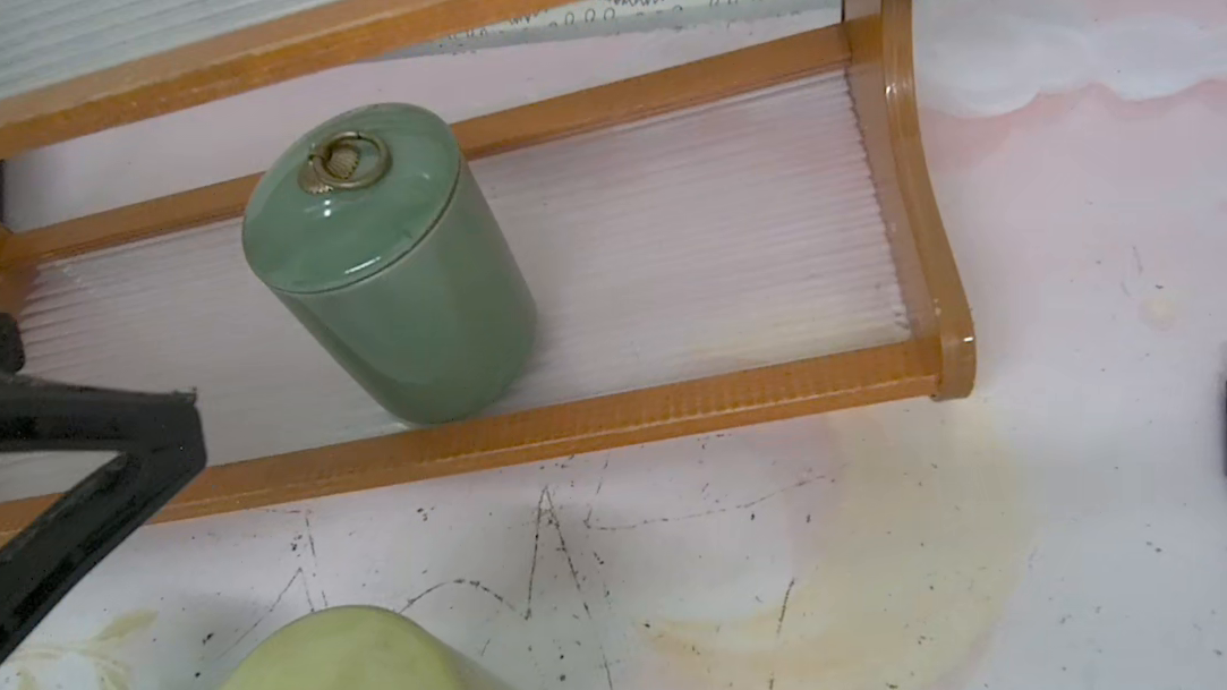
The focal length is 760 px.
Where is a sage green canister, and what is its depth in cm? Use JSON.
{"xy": [371, 233], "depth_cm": 23.8}
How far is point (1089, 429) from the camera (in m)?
0.27
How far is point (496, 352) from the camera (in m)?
0.29
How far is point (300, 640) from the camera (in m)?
0.20
